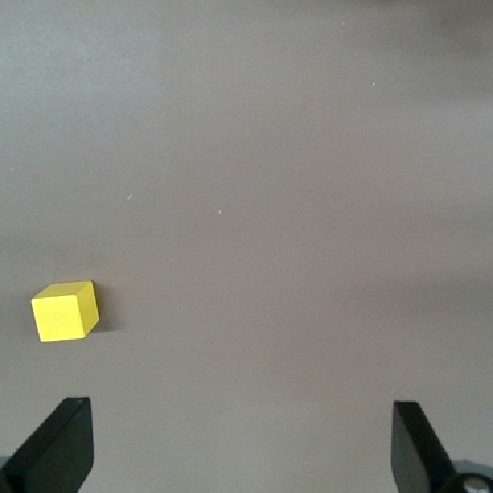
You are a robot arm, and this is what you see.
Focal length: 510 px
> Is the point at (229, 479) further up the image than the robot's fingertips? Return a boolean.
False
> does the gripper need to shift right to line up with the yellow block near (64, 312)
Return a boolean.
False
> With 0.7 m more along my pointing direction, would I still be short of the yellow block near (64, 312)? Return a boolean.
False
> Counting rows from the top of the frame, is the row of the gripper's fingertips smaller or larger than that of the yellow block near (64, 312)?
Larger
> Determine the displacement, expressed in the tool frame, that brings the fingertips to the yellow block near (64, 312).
Left 0.213 m / down 0.071 m / forward 0.366 m
